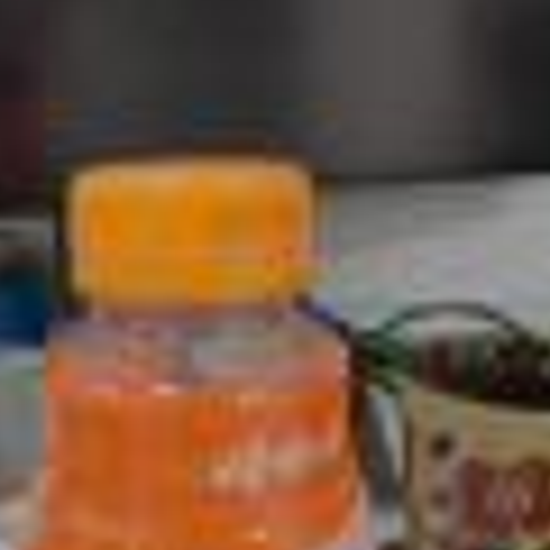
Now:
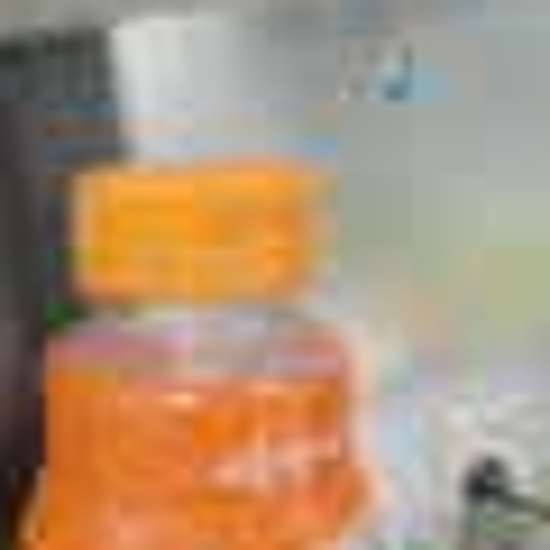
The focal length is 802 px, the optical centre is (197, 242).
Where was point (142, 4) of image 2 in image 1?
out of view
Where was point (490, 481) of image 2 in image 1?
out of view
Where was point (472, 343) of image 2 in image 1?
out of view
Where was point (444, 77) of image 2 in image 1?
out of view
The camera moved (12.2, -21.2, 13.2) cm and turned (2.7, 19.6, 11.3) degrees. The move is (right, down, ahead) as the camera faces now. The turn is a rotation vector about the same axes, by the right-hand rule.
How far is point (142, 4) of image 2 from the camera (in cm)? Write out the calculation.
In image 1: out of view, so can't triangulate
Estimated depth ≈ 45.2 cm
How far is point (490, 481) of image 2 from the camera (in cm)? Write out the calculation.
In image 1: out of view, so can't triangulate
Estimated depth ≈ 50.9 cm
